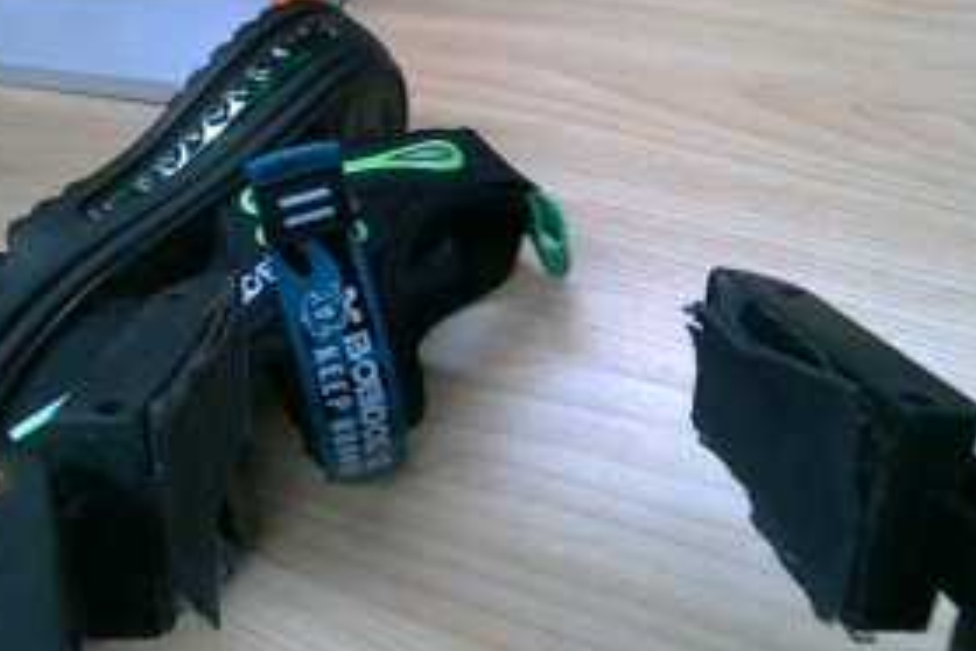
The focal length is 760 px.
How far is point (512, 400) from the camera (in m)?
0.198
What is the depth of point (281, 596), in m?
0.182
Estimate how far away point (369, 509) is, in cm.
19.0
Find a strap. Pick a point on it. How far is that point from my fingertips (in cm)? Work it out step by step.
Where the fingertips would meet: at (468, 310), depth ≈ 11.2 cm
Strap: at (309, 218), depth ≈ 14.8 cm
Ahead = object depth - fingertip depth = 14.8 - 11.2 = 3.6 cm
Right of the fingertips ≈ -2.8 cm
Down from the fingertips ≈ -1.6 cm
Total distance = sqrt(ahead^2 + right^2 + down^2) = sqrt(3.6^2 + (-2.8)^2 + (-1.6)^2) = 4.8 cm
